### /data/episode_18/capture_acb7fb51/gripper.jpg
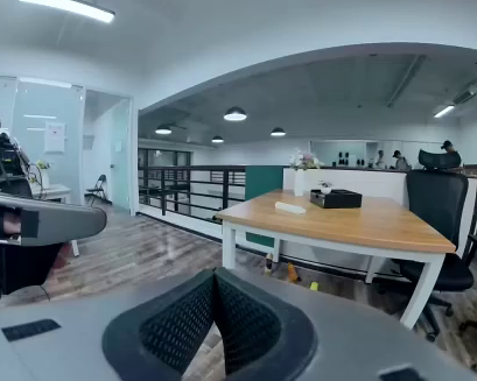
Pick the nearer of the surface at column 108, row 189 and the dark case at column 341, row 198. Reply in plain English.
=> The dark case at column 341, row 198.
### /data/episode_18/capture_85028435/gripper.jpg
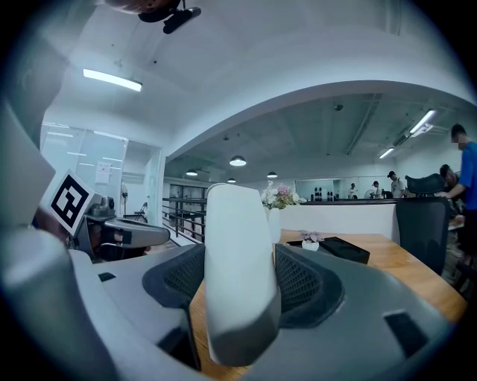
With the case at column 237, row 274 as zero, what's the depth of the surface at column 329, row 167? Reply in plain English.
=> Approximately 3.98m.
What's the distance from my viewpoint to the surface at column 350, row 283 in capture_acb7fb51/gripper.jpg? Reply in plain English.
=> It's about 1.36m away.
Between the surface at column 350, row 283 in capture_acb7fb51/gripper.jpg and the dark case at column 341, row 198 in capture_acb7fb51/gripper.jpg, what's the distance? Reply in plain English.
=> That's roughly 0.96m.
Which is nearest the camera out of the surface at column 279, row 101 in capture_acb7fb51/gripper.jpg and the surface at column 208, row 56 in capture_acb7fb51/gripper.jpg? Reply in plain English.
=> Closer: the surface at column 208, row 56 in capture_acb7fb51/gripper.jpg
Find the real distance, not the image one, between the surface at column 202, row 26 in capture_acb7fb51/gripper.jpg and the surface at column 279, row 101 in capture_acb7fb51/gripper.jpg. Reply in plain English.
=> They're about 3.39m apart.
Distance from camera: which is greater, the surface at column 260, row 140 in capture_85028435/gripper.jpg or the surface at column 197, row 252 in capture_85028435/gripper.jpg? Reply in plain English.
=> the surface at column 260, row 140 in capture_85028435/gripper.jpg
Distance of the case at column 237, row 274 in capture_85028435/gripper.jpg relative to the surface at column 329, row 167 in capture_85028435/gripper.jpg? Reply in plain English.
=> Roughly 5.62m in a straight line.
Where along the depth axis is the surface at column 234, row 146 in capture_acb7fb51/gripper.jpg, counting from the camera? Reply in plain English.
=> Depth: 6.37m.
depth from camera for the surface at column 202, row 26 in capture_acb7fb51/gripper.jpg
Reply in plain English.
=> That's 2.00m.
